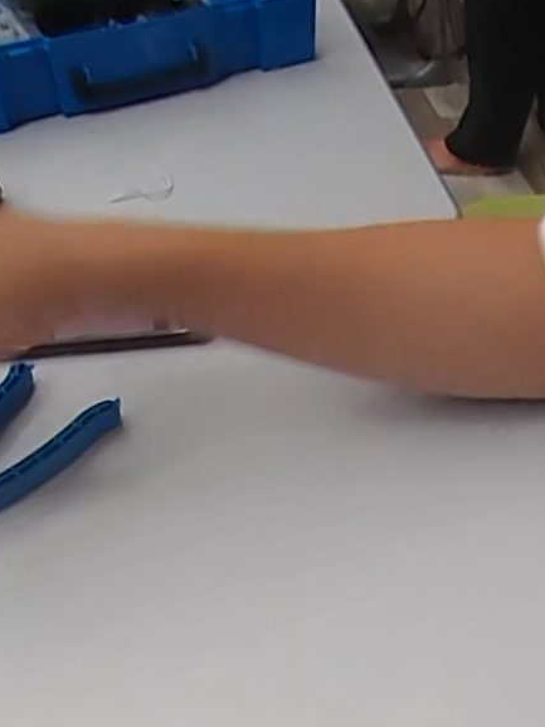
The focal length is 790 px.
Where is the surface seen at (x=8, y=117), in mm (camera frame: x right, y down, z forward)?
(-219, -204, 663)

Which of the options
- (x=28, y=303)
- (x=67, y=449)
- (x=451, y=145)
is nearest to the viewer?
(x=28, y=303)

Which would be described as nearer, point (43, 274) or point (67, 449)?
point (43, 274)

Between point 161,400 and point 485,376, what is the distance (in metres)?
0.17

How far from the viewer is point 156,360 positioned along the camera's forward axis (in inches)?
18.38

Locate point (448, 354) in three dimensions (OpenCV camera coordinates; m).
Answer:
(0.092, -0.005, 0.404)

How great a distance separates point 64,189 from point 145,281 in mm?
383

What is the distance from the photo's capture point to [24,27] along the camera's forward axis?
2.255ft

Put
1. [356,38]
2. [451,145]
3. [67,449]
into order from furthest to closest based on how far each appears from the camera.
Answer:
1. [451,145]
2. [356,38]
3. [67,449]

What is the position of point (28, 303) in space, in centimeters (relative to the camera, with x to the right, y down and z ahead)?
(-10.0, -2.5, 32.9)

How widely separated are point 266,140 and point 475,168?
1.02 metres

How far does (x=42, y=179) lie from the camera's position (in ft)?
2.25

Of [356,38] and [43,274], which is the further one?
[356,38]

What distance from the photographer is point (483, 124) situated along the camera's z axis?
1639 millimetres

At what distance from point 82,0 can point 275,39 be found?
17.2 centimetres

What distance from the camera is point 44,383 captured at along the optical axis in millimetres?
446

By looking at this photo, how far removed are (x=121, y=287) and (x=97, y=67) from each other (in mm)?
393

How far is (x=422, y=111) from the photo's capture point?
1789 millimetres

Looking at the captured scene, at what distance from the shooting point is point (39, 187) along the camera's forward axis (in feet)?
2.25

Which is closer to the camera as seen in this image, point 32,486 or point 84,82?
point 32,486

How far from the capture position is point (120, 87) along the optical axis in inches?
27.20

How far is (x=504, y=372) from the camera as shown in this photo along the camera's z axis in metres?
0.41

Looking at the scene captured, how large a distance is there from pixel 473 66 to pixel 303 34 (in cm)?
89.9
